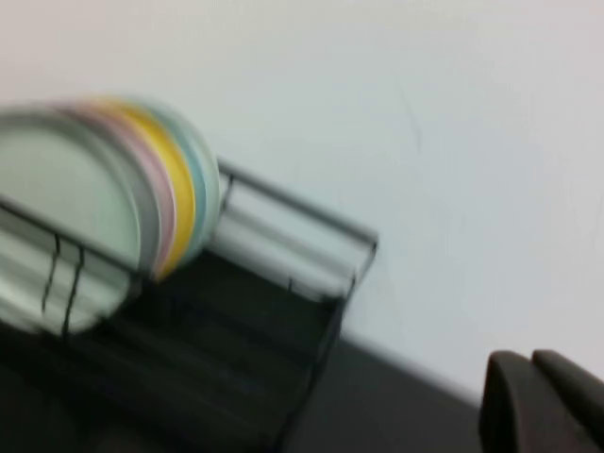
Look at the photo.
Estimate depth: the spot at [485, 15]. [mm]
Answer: The camera is 562 mm from the spot at [485, 15].
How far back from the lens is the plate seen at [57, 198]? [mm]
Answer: 490 mm or so.
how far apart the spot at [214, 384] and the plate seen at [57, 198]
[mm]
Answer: roughly 210 mm
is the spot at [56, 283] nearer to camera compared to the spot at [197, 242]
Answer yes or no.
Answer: yes
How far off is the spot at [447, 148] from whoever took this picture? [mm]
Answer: Looks like 627 mm.
